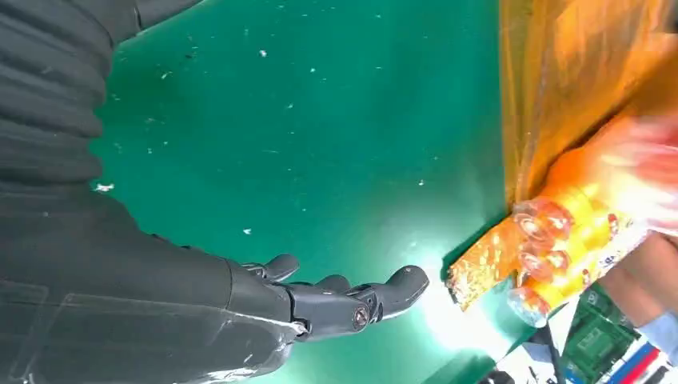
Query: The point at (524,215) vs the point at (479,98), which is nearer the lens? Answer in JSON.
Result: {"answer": "point at (479,98)"}
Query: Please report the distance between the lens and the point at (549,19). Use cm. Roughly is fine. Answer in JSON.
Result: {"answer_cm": 28}
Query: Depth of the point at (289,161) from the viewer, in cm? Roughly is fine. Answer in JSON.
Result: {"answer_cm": 23}
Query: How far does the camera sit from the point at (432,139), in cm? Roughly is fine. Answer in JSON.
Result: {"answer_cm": 29}
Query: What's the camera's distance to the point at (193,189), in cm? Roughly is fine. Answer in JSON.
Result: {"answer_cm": 21}
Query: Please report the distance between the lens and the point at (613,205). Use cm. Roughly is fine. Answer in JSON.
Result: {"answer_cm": 38}
